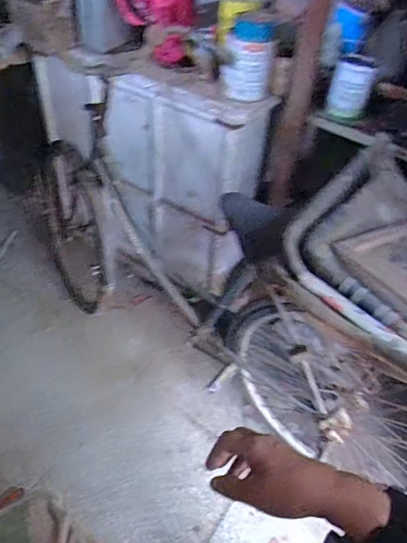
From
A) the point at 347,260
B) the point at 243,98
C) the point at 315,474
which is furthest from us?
the point at 243,98

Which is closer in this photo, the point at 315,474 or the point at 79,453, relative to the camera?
the point at 315,474

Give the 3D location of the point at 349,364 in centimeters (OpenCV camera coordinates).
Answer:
(36.4, 23.0, 113.4)

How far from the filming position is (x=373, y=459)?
3.933 feet

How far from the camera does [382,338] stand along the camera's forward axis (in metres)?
0.695

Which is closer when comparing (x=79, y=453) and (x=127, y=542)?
(x=127, y=542)

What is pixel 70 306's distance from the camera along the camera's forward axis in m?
1.764

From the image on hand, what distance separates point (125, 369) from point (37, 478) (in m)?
0.421

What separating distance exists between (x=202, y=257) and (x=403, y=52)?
84.7 cm

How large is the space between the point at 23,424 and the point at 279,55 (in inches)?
52.97

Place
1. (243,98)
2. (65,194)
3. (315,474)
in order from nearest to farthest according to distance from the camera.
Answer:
(315,474), (243,98), (65,194)

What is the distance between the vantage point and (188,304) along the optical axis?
4.498 ft

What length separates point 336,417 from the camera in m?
1.107

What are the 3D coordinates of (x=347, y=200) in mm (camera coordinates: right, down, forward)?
(309, -153, 978)

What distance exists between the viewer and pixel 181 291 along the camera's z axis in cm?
137.6

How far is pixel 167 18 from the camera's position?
3.907 feet

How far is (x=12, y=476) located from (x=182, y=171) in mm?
1060

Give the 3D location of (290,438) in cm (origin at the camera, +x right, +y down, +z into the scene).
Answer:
(26.3, 50.7, 138.4)

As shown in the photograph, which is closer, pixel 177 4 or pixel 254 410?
pixel 177 4

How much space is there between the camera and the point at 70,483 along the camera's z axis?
4.614 ft

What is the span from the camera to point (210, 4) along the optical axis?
1.179 metres

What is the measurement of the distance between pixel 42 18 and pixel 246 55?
2.242 ft

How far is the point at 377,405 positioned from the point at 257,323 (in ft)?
1.173
